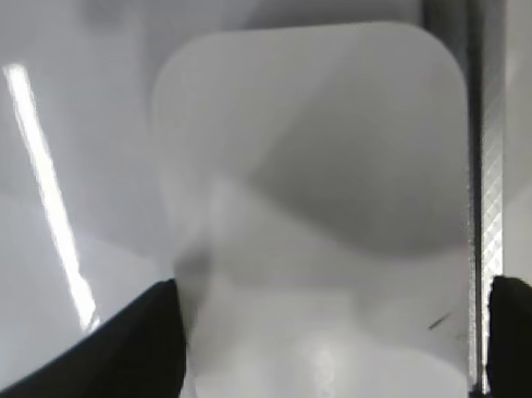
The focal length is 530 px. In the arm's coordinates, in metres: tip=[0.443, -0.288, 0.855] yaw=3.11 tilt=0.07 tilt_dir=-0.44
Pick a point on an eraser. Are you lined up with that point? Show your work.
Eraser: at (317, 233)
Spot straight below the gripper: (334, 312)
Gap right in the image ≈ -0.003 m
Gap up in the image ≈ 0.024 m
Image right, in the arm's axes = (cos(yaw), sin(yaw)) = (cos(3.11), sin(3.11)) = (-1.000, 0.032)
Image up, in the arm's axes = (-sin(yaw), cos(yaw)) = (-0.032, -1.000)
Move = gap right × image right + gap up × image up = -0.003 × (-1.000, 0.032) + 0.024 × (-0.032, -1.000) = (0.002, -0.024) m
Goal = tip + move = (0.443, -0.288) + (0.002, -0.024) = (0.445, -0.312) m
Length of the move = √(0.002² + (-0.024)²) = 0.024 m
Lined up (within 0.02 m)? 0.024 ≥ 0.02, so no
